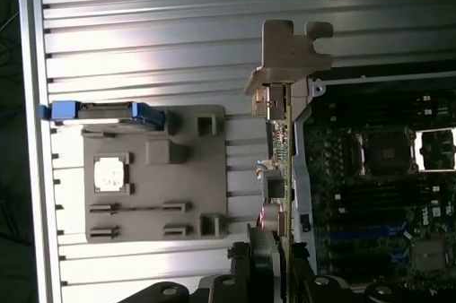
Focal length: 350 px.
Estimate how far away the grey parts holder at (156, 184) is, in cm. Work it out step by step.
Physical size ≈ 21.6 cm
Edge pixels: (85, 176), (225, 171)
Size in the image = √((225 − 85)² + (176 − 171)²) = 140 px
Distance from the camera = focal length × physical size ÷ size in the image = 350 × 21.6 ÷ 140 = 54.0 cm
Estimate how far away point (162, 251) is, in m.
0.550
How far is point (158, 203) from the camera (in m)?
0.542
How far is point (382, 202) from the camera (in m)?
0.529
